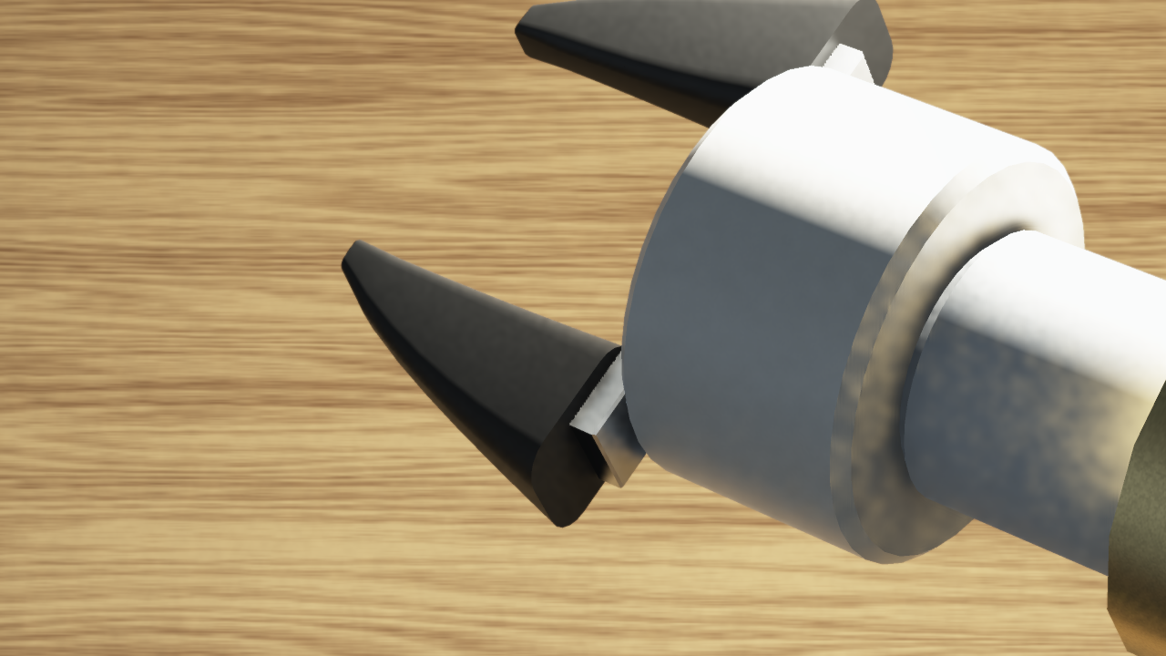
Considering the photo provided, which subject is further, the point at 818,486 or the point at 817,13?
the point at 817,13

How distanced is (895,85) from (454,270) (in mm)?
156

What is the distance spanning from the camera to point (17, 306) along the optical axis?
1.204 meters

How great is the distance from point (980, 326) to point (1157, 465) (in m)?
0.046

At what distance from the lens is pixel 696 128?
1.241 meters

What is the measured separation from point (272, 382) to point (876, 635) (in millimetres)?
200

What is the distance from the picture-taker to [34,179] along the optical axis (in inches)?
48.58

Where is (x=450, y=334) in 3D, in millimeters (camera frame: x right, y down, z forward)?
(-24, 1, 723)

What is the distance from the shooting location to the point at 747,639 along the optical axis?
1.128 m

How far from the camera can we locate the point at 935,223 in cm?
66.7

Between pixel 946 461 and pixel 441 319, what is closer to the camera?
pixel 946 461

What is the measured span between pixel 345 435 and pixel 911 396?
51.6 centimetres

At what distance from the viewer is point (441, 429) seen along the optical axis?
117.4cm

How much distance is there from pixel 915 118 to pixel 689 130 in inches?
21.76

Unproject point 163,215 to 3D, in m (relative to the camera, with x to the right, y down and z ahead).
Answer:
(-0.130, -0.035, 1.224)

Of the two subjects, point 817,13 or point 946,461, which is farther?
point 817,13

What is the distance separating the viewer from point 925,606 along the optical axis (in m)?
1.134

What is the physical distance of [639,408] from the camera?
69.7 cm

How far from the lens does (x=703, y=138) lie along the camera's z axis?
69.0 cm

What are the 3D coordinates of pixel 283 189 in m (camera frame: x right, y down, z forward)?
(-0.093, -0.043, 1.229)

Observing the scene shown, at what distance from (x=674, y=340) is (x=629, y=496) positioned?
1.567ft
